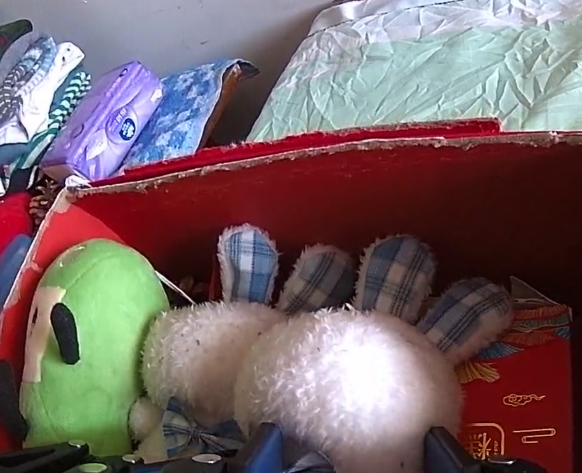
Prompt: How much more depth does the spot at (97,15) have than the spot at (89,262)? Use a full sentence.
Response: The distance from the camera to the spot at (97,15) exceeds that to the spot at (89,262) by 47.9 centimeters.

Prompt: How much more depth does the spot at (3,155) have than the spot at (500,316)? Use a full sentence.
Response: The distance from the camera to the spot at (3,155) exceeds that to the spot at (500,316) by 40.5 centimeters.

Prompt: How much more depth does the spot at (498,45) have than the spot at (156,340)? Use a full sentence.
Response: The distance from the camera to the spot at (498,45) exceeds that to the spot at (156,340) by 17.1 centimeters.

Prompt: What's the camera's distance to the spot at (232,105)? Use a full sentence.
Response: From where the picture was taken, the spot at (232,105) is about 67.4 centimeters away.

